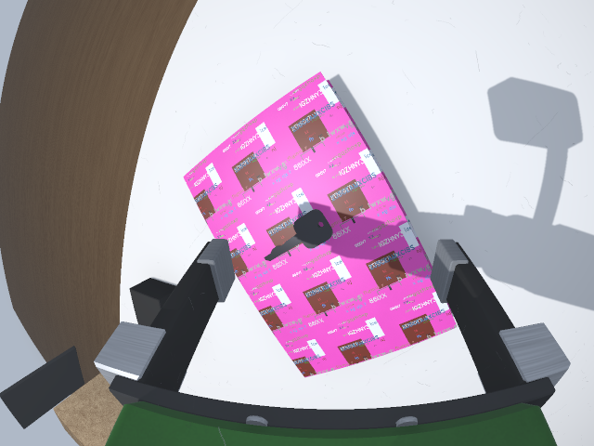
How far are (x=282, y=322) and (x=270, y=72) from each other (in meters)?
0.193

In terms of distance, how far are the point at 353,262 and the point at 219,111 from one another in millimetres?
159

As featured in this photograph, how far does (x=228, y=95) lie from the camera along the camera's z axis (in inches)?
8.44

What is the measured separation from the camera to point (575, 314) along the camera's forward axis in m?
0.149

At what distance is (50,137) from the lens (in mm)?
1497

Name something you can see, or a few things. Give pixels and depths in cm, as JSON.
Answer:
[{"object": "book", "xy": [335, 279], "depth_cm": 19.3}, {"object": "key", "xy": [305, 233], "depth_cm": 18.9}]

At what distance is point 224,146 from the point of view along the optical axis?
0.658 feet

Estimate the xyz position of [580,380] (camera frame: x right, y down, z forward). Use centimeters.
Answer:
(27.3, 15.9, 15.1)

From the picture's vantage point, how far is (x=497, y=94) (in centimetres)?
14.6

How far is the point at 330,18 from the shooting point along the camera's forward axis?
0.569ft

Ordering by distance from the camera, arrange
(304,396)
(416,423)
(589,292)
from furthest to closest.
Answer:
1. (304,396)
2. (589,292)
3. (416,423)

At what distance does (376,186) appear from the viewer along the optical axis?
17.0 centimetres

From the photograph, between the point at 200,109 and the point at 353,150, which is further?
the point at 200,109

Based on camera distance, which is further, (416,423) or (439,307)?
(439,307)

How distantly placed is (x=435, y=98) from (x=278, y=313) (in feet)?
0.633

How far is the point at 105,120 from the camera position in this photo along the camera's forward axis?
3.978 ft

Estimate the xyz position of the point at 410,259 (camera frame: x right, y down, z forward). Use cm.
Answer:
(7.2, 2.3, 17.2)

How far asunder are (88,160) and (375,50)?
67.57 inches
